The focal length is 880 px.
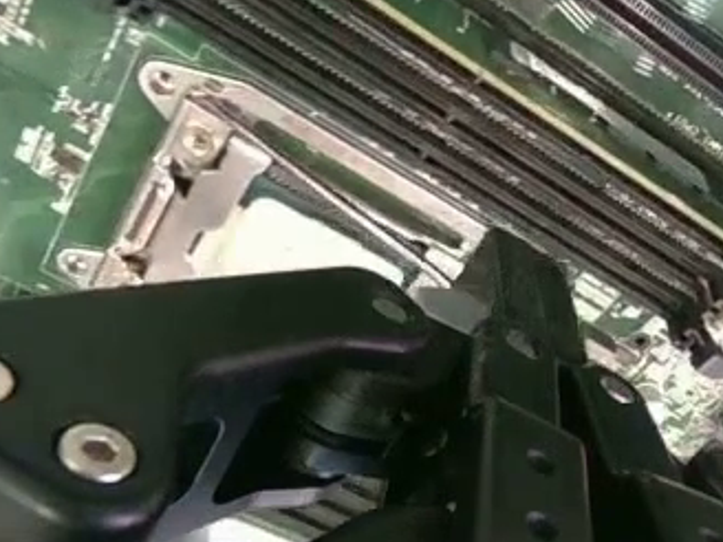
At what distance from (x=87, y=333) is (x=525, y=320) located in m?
0.066

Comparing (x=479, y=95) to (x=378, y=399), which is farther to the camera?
(x=479, y=95)

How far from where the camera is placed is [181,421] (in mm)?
81

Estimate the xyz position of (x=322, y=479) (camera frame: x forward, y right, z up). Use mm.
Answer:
(108, -5, -26)

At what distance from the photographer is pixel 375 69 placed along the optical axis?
18.1cm

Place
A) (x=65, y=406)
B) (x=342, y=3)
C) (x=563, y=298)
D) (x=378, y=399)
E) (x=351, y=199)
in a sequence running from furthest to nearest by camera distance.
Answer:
(x=351, y=199)
(x=342, y=3)
(x=563, y=298)
(x=378, y=399)
(x=65, y=406)

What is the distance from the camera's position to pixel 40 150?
20.6cm

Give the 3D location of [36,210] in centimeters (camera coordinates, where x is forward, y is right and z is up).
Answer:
(21.5, -7.6, 1.4)

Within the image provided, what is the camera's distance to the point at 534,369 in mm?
115

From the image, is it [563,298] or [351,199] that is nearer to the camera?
[563,298]

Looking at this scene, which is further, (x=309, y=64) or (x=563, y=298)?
(x=309, y=64)

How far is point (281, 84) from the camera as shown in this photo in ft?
0.614

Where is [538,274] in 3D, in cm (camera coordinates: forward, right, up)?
(14.2, 2.9, -0.1)

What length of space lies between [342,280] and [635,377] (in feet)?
0.431

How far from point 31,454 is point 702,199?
157 millimetres

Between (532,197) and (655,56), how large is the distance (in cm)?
4.0

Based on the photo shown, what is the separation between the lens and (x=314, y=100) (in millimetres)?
187

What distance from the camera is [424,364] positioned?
111mm

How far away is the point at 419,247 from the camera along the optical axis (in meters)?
0.201

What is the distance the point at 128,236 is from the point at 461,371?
0.385 ft

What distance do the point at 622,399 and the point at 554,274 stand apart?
0.102ft

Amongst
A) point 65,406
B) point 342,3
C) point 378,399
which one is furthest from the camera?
point 342,3

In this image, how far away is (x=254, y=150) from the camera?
0.190 meters
